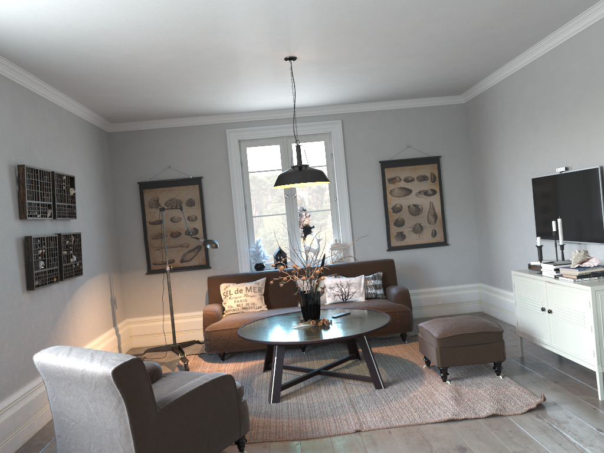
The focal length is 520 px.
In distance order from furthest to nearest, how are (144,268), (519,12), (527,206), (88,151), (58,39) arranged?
(144,268) → (88,151) → (527,206) → (519,12) → (58,39)

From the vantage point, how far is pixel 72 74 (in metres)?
4.31

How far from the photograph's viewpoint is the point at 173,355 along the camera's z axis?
5.81 m

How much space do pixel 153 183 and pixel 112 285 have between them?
1308 millimetres

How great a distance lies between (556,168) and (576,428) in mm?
2351

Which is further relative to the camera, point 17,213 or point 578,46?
point 578,46

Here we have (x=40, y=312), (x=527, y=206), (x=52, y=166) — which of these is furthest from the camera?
(x=527, y=206)

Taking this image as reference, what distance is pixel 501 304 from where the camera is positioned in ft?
19.7

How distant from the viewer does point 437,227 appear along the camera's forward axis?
659 cm

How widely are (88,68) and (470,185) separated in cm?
463

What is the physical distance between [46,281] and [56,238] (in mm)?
411

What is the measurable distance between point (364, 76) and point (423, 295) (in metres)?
2.88

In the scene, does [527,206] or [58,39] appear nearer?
[58,39]

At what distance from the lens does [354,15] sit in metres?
3.59

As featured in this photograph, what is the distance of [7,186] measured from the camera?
383 cm

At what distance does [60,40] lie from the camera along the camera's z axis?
356cm

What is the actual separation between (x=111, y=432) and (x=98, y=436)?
0.45 ft

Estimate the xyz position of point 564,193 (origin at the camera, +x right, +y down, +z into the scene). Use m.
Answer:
(2.27, -0.25, 4.51)

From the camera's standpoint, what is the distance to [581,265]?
3.75 m

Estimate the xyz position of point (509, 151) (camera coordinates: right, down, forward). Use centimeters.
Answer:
(220, -76, 555)

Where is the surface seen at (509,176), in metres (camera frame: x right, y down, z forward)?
(2.22, -0.50, 5.61)

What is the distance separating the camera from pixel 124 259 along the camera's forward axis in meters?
6.42
